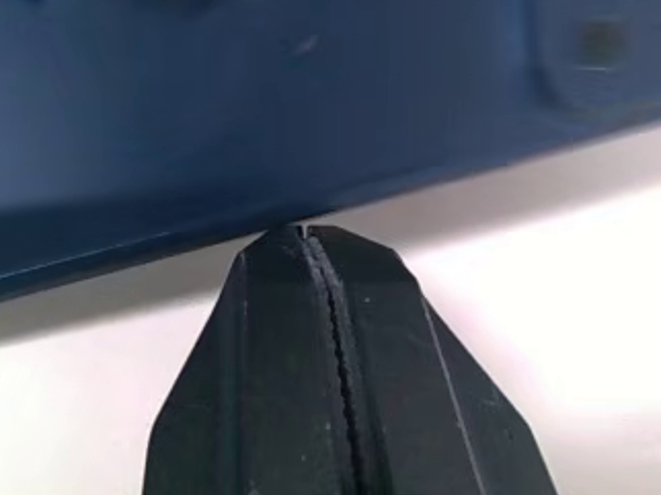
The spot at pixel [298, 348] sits 7.1 centimeters from the camera.
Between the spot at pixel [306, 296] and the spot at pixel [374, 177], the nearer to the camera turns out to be the spot at pixel [306, 296].
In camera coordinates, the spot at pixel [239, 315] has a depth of 7.4 centimeters.
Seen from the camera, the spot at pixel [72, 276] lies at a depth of 8.5 centimeters.
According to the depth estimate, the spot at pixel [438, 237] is 10.4 centimeters from the camera.
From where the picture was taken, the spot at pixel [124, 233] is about 8.8 centimeters away.
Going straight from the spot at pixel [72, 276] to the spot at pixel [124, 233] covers 0.7 centimeters.
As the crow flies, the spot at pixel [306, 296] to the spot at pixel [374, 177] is 2.7 centimeters.
